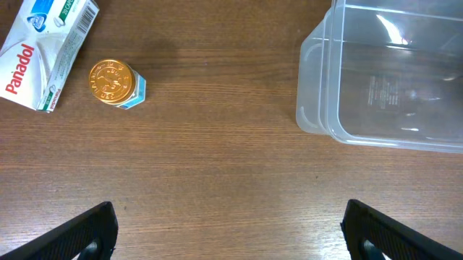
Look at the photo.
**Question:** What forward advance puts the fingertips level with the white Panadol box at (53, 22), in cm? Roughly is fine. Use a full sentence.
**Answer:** The along-axis distance from the fingertips to the white Panadol box at (53, 22) works out to 17 centimetres.

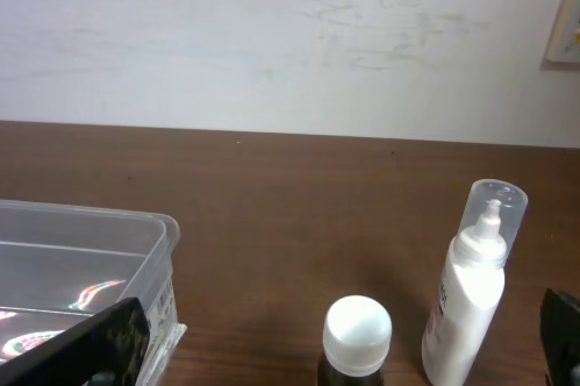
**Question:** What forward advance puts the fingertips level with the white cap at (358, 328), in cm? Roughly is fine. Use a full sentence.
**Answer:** The along-axis distance from the fingertips to the white cap at (358, 328) works out to 5 centimetres.

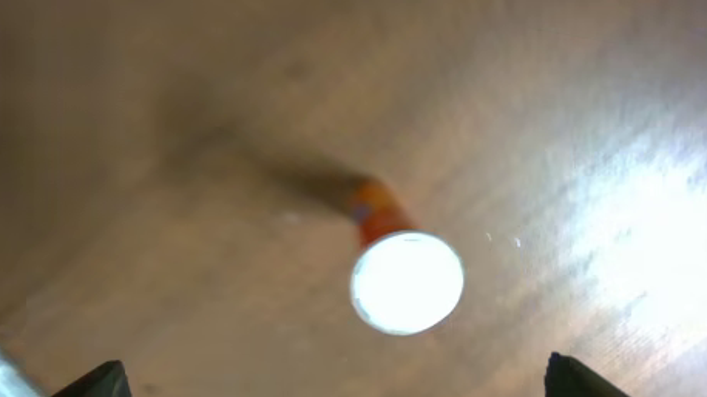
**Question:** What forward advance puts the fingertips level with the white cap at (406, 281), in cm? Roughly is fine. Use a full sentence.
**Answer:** The along-axis distance from the fingertips to the white cap at (406, 281) works out to 7 centimetres.

